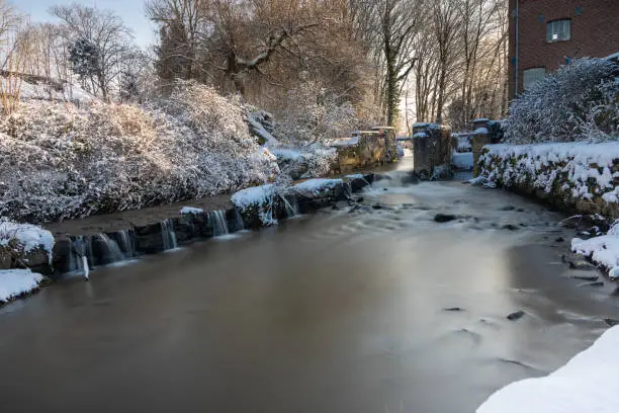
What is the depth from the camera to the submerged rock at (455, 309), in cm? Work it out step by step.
Edges: (443, 309), (464, 309)
Actual size across the view ≈ 24.7 cm
Apparent size = 464 - 443 = 21 px
Focal length ≈ 410 px
Distance from the camera = focal length · actual size / apparent size = 410 · 24.7 / 21 = 482.2 cm
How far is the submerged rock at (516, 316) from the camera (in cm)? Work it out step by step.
Edges: (506, 318), (524, 312)
Actual size across the view ≈ 20.9 cm
Apparent size = √((524 - 506)² + (318 - 312)²) = 19 px
Distance from the camera = focal length · actual size / apparent size = 410 · 20.9 / 19 = 451.0 cm
